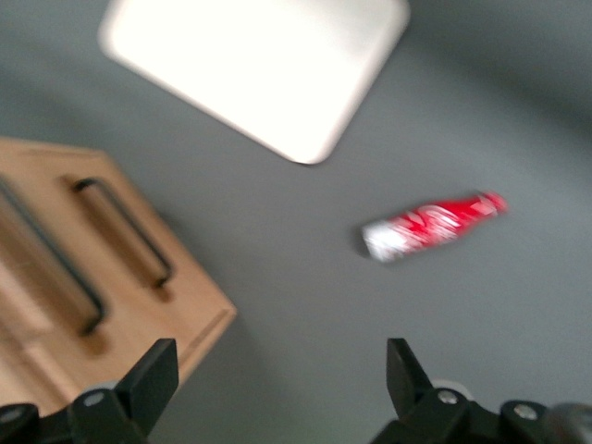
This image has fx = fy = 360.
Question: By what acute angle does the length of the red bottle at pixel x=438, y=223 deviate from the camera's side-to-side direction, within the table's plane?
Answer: Around 21°.

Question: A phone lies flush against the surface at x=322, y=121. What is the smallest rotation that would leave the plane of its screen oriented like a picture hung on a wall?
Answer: Around 90°.

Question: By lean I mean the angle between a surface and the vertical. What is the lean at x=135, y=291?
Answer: Around 1°.

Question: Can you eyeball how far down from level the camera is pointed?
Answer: Around 79°.

